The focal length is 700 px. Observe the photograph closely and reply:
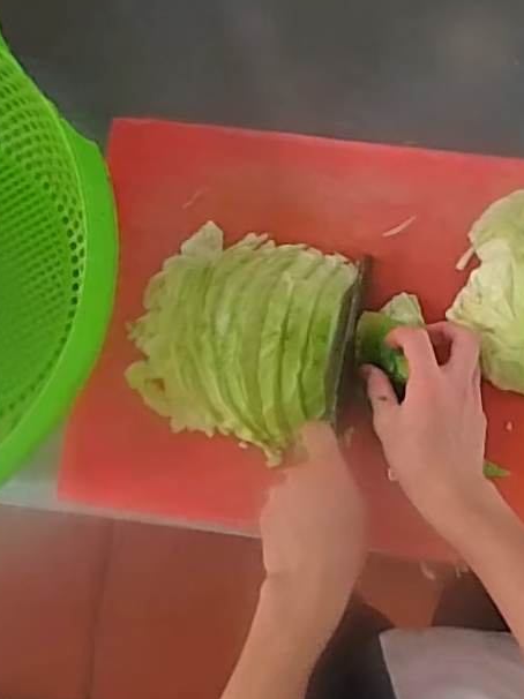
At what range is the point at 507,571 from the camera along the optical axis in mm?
442

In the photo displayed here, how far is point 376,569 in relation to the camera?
2.896 feet

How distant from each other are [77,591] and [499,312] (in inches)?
52.22

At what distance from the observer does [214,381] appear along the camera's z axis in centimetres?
57.2

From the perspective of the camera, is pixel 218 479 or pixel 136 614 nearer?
pixel 218 479

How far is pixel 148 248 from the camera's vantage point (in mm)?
663

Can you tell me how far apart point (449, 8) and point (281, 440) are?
0.565 meters

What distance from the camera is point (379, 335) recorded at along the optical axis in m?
0.589

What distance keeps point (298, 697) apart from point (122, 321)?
0.352 metres

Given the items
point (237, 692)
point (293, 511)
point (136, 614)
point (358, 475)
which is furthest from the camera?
point (136, 614)

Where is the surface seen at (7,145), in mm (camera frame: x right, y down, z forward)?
(-243, -195, 682)

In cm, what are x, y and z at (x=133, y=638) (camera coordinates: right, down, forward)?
(-27.8, 62.9, 153.6)

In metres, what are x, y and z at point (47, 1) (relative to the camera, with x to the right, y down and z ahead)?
(-0.216, -0.352, 0.718)

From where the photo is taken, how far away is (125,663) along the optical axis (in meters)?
1.538

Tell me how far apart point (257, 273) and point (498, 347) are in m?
0.202

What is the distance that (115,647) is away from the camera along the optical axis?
1548 mm

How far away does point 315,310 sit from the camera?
22.20 inches

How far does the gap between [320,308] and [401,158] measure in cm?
16.3

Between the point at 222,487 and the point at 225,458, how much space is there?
0.026m

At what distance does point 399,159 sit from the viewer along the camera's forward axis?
61.6 cm

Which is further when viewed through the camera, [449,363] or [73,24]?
[73,24]

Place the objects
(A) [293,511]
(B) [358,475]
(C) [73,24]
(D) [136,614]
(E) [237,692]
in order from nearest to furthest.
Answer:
(E) [237,692], (A) [293,511], (C) [73,24], (B) [358,475], (D) [136,614]
